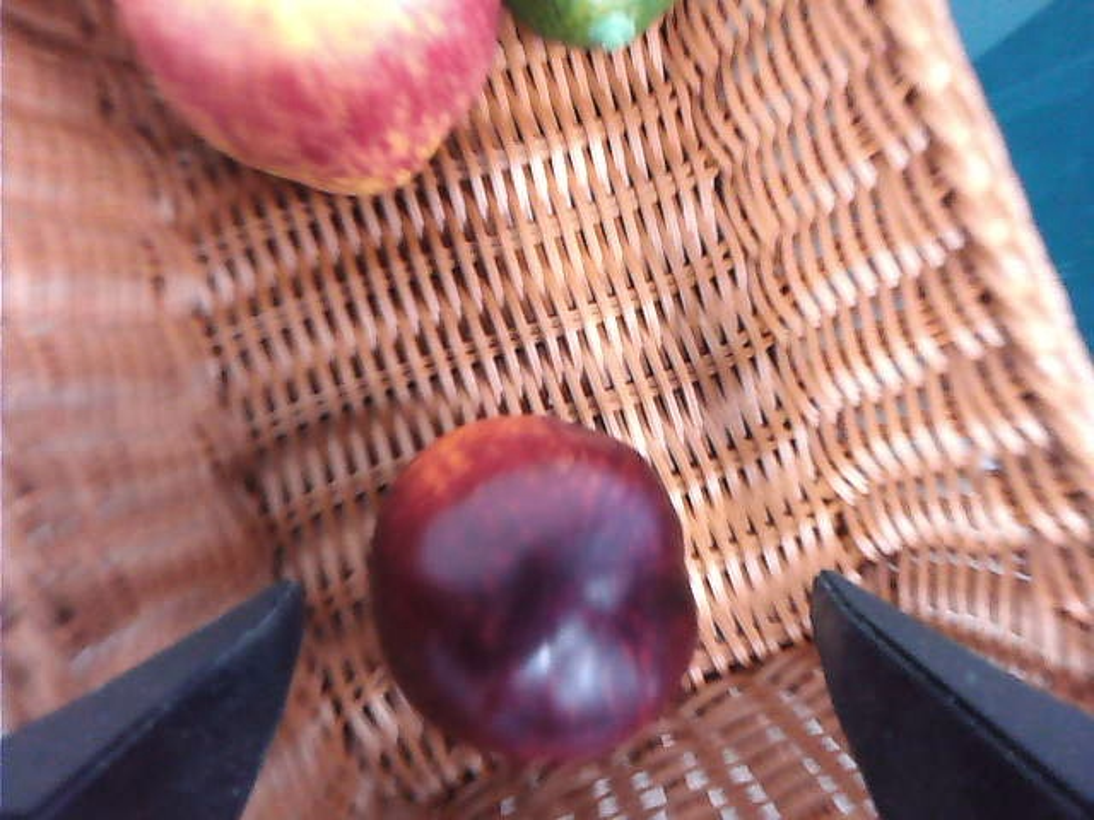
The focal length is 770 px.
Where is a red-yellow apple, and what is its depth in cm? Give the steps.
Location: (317, 77)
Edge pixels: (166, 97), (477, 97)
Apparent span = 477 - 166 = 311 px
Physical span: about 5.8 cm
Distance = focal length * physical span / apparent span = 770 * 5.8 / 311 = 14.4 cm
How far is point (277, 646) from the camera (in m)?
0.113
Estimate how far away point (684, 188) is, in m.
0.196
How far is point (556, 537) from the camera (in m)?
0.127
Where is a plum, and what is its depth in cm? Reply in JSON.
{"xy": [534, 586], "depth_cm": 12.5}
